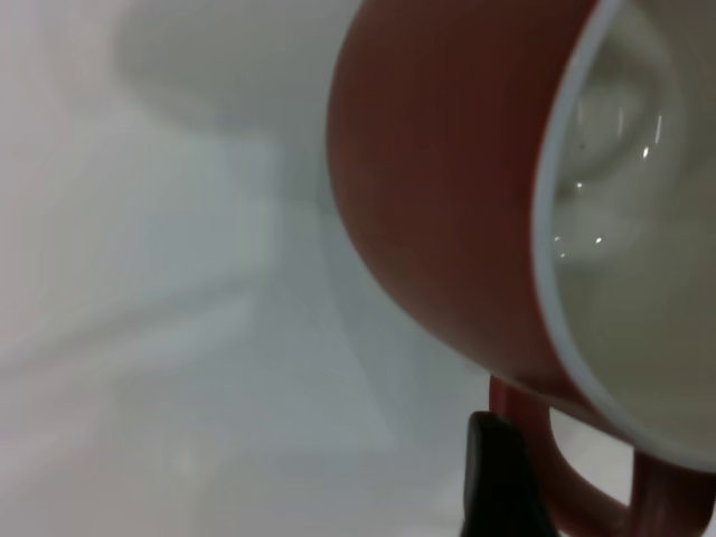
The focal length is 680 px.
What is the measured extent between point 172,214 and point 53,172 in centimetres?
2.7

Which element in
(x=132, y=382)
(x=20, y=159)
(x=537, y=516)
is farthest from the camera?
(x=132, y=382)

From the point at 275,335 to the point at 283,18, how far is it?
77mm

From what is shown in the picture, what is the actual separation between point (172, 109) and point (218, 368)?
0.215 feet

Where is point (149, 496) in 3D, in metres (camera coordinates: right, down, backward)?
(-0.053, 0.059, -0.181)

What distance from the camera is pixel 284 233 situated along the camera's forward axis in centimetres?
17.0

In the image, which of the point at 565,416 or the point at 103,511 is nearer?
the point at 103,511

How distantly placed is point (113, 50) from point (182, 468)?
0.105 m

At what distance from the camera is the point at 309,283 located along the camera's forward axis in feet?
0.577

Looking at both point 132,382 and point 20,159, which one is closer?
point 20,159

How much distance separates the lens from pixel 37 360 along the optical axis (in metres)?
0.164

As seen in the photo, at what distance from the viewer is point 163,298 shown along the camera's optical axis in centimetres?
16.7

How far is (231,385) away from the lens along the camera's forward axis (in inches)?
7.02

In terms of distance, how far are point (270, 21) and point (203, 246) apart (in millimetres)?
55

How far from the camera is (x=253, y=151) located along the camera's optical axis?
163mm

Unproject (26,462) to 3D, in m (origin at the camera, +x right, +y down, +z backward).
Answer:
(-0.081, 0.047, -0.170)

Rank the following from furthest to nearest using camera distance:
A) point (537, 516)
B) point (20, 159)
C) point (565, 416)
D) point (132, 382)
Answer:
point (565, 416) → point (132, 382) → point (20, 159) → point (537, 516)

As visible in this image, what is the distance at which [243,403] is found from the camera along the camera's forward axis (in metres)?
0.181

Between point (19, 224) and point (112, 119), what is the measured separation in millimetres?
32

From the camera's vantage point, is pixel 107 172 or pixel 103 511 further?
pixel 103 511

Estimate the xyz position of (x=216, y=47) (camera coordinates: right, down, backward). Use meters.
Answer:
(-0.030, -0.051, -0.154)

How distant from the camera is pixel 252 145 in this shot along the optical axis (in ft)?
0.532

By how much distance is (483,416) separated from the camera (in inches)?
4.75
